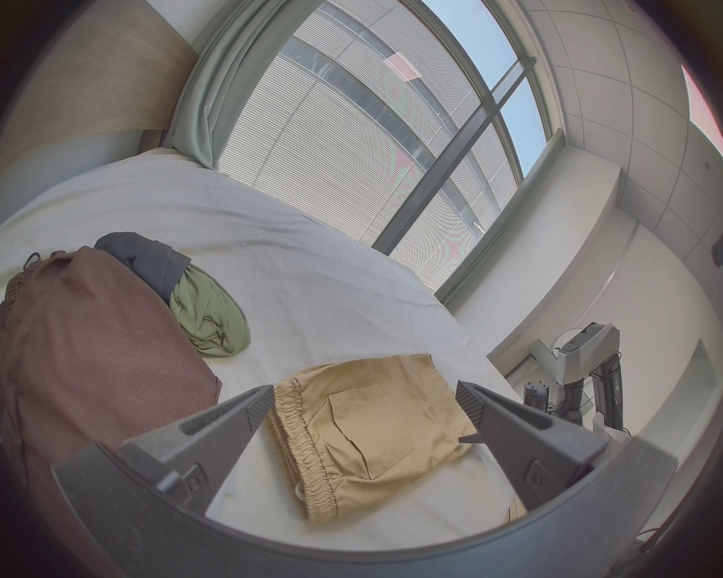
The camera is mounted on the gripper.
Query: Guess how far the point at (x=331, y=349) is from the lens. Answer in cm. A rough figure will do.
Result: Estimated at 36 cm.
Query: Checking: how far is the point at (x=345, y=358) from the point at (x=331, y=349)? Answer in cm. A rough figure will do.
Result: Just about 3 cm.
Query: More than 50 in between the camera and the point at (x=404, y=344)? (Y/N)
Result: N
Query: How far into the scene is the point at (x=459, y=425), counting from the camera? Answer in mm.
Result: Roughly 376 mm.
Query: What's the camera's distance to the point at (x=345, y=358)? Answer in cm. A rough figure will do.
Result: I'd estimate 36 cm.
